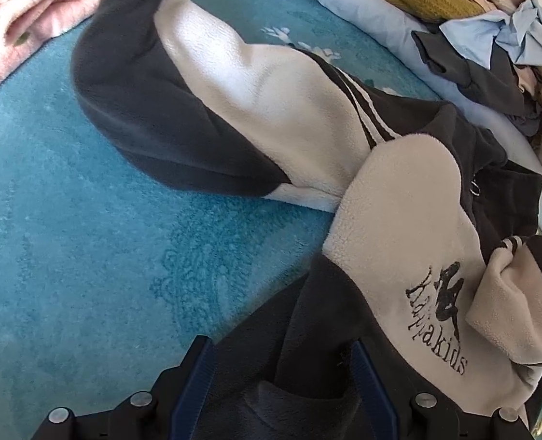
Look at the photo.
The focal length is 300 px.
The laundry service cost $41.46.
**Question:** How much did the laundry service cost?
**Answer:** The laundry service cost $41.46.

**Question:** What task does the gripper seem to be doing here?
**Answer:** It seems to be handling or folding laundry on a bed.

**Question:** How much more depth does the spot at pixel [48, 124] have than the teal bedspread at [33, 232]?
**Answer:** about 0.023m

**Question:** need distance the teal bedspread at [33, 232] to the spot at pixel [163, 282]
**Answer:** about 0.097m

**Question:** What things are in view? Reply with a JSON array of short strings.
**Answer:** ["two-tone garment", "blue patterned cloth surface", "pink fabric", "pile of other fabric", "dark gripper fingers"]

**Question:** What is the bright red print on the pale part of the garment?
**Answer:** The print is black, not red.

